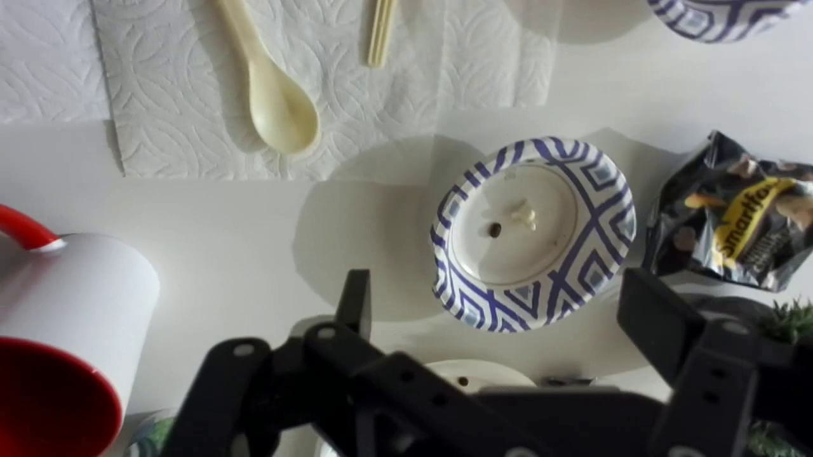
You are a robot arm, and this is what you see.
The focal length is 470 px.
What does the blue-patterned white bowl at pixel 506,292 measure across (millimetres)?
around 143 mm
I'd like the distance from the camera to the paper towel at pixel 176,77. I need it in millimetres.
around 255 mm
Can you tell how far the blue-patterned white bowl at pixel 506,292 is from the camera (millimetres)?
around 362 mm
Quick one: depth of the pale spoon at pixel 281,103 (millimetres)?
around 273 mm
